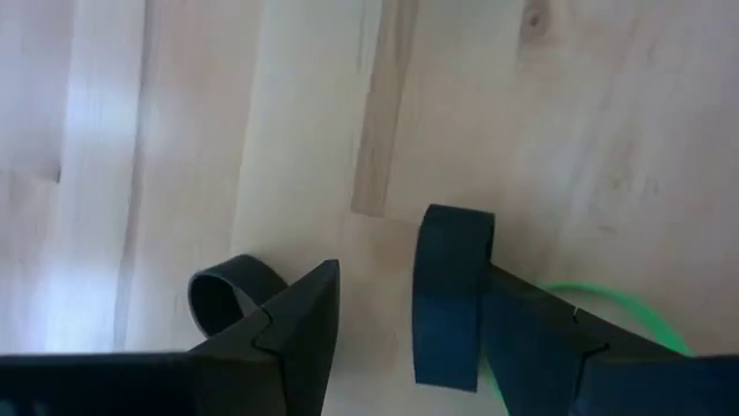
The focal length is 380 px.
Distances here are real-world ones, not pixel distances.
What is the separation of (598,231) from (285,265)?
0.330 feet

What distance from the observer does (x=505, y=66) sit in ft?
0.370

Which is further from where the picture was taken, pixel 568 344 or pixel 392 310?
pixel 392 310

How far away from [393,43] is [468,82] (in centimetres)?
2.8

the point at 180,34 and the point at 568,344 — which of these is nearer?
the point at 568,344

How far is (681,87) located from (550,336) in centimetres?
8.5

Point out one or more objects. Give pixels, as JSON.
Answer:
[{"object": "green band", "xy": [611, 318]}, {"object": "wide black band", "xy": [449, 288]}]

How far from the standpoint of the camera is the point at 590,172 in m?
0.108

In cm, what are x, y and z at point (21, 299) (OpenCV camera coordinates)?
(-15.8, 3.9, 16.6)

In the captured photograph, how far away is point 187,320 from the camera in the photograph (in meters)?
0.144

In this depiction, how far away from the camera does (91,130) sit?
0.502 ft

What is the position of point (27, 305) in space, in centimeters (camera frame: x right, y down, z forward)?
(-15.4, 4.2, 16.5)

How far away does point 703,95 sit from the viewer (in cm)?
10.0

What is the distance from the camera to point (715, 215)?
10.0 cm

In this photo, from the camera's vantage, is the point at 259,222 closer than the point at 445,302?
No

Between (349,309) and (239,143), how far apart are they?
71mm

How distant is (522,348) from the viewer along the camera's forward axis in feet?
0.251

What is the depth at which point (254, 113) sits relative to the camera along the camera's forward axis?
13.4cm
